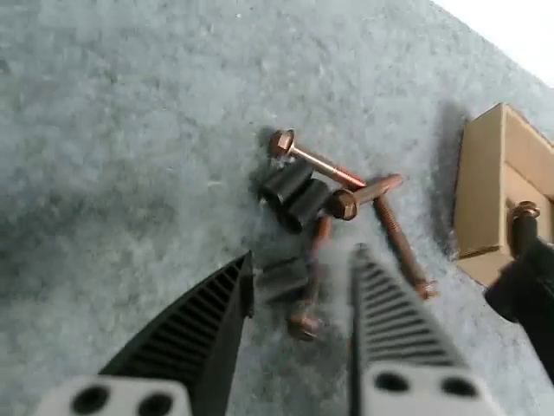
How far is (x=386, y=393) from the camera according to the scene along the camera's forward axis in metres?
0.072

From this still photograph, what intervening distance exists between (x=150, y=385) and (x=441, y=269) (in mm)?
251

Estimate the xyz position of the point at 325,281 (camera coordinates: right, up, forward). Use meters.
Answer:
(0.028, -0.040, 0.215)

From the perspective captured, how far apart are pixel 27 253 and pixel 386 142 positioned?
246 mm

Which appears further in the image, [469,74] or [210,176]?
[469,74]

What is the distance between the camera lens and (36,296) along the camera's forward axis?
15.5 cm

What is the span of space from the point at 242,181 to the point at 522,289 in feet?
0.468

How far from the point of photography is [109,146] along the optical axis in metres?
0.191

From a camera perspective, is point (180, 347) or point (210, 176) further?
point (210, 176)

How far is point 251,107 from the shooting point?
247 millimetres

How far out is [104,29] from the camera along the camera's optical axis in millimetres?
214

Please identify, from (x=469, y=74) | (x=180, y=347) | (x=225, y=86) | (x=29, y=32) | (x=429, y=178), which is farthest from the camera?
(x=469, y=74)

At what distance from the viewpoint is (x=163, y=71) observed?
0.223m

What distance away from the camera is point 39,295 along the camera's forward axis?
15.6cm

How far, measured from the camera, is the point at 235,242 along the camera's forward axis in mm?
207

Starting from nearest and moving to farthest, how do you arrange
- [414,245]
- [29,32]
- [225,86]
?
1. [29,32]
2. [225,86]
3. [414,245]

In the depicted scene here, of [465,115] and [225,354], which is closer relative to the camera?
[225,354]

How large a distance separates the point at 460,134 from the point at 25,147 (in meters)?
0.343

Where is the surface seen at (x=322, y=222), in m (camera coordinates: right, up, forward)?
(0.029, -0.008, 0.238)

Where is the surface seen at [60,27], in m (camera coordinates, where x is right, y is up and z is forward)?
(-0.111, 0.093, 0.201)

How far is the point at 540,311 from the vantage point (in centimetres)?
13.3

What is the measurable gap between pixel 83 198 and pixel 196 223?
0.173ft

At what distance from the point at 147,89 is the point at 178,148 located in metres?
0.037
